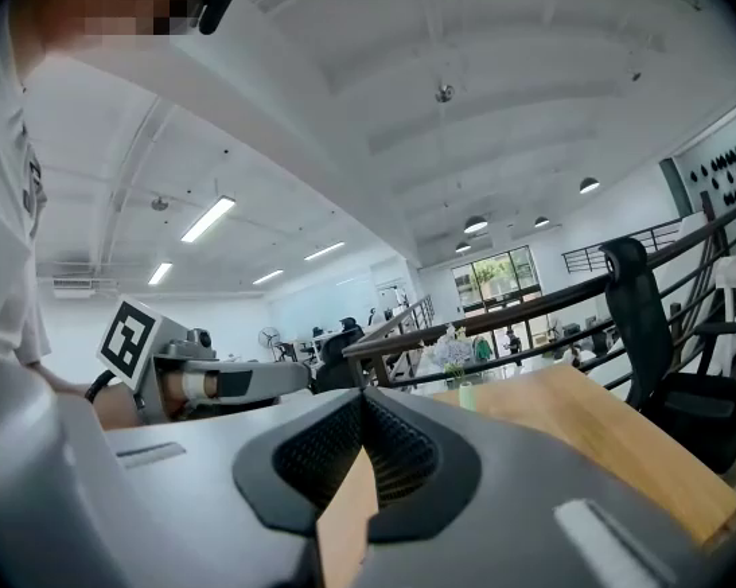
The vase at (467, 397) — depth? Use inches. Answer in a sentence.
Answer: Along the camera's viewing axis, the vase at (467, 397) is 21.9 inches out.
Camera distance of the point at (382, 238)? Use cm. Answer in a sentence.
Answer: In camera coordinates, the point at (382, 238) has a depth of 322.2 centimeters.
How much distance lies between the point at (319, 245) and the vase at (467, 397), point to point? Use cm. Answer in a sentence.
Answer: Between the point at (319, 245) and the vase at (467, 397), the distance is 599.4 centimeters.
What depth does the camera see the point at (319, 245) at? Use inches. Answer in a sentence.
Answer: The depth of the point at (319, 245) is 236.0 inches.
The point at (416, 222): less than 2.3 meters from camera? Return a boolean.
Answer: false
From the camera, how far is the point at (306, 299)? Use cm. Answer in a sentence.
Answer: Looking through the camera, the point at (306, 299) is about 634.9 centimeters away.
